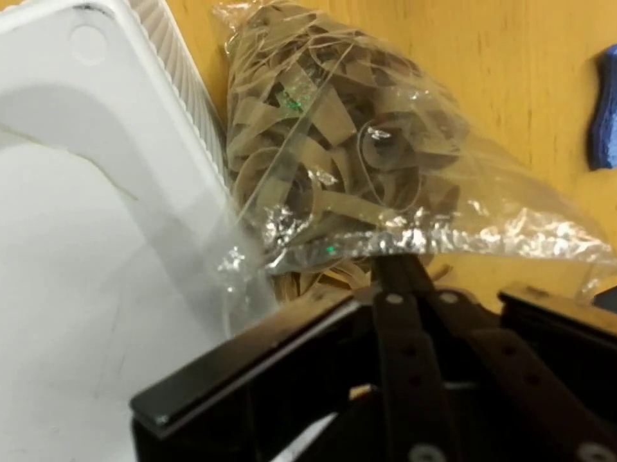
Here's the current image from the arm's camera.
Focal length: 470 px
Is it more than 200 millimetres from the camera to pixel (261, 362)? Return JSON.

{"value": false}

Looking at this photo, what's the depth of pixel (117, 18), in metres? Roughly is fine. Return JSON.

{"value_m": 0.17}

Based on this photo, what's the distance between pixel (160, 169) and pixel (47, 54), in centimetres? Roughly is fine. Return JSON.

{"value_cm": 6}

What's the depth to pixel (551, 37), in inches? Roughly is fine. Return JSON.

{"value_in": 15}

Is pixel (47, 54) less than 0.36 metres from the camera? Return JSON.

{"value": true}

